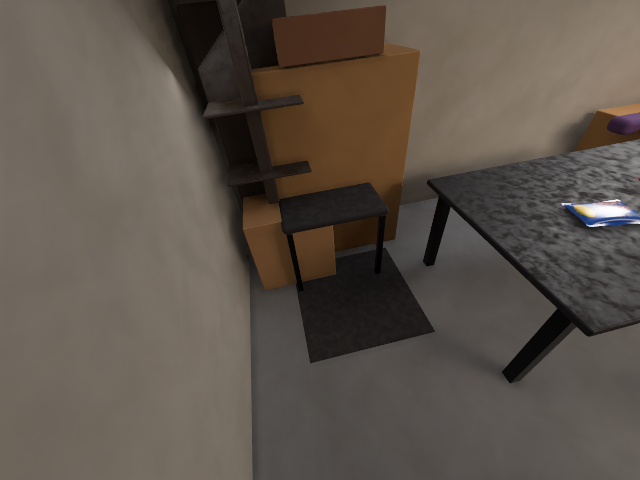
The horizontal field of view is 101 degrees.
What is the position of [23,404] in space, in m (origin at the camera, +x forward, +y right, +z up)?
(0.382, -0.425, -0.236)

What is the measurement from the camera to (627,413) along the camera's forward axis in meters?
1.360

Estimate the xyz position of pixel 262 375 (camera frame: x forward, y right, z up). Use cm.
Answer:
(165.7, -35.8, -84.4)

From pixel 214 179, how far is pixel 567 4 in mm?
2870

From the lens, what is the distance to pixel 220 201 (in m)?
1.800

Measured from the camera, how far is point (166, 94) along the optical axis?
1.203m

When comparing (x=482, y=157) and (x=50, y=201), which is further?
(x=482, y=157)

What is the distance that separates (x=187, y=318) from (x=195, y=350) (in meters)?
0.122

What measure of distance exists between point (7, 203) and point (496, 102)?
3039 millimetres

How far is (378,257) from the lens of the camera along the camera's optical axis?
6.714 feet

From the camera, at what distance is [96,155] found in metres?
0.647

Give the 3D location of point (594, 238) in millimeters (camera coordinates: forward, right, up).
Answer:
(1280, 1321, 7)

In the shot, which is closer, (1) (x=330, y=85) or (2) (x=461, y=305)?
(1) (x=330, y=85)

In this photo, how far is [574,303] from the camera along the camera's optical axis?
1037 millimetres

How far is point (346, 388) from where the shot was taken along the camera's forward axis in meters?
1.561

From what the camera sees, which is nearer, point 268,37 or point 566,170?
point 268,37

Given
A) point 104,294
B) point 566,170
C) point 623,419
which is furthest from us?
point 566,170

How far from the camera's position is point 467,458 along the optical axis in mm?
1283

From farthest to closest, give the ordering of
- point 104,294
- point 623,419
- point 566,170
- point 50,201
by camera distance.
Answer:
point 566,170, point 623,419, point 104,294, point 50,201

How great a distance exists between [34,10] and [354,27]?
127.7cm

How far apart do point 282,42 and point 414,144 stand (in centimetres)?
152.9

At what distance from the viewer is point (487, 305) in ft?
6.185

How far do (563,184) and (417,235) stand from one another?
1078 mm
